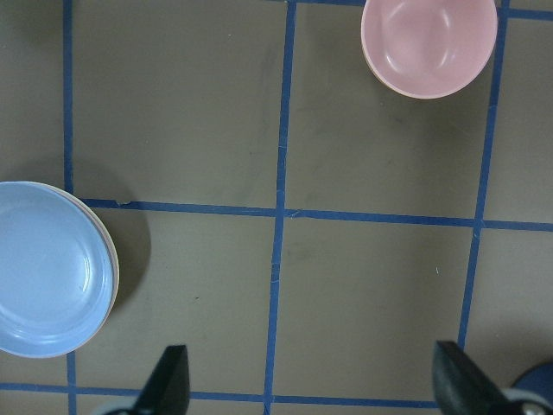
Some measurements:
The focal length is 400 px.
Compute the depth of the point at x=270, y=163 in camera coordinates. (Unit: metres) 0.465 metres
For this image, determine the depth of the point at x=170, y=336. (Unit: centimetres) 49.4 centimetres
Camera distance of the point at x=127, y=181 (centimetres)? 46.5 centimetres
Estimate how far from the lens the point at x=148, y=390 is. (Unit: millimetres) 115 millimetres
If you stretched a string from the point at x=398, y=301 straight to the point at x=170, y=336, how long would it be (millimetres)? 283 millimetres
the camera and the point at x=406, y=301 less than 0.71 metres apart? yes
